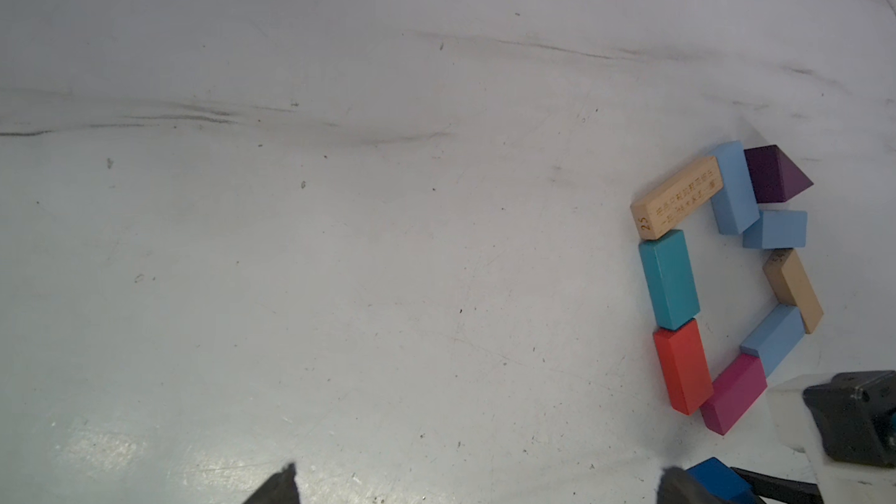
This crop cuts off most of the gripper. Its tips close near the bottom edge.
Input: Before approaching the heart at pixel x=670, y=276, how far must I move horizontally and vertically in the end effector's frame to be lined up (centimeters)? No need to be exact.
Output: right by 14, then down by 6
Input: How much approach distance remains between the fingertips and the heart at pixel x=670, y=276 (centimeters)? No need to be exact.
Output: 18
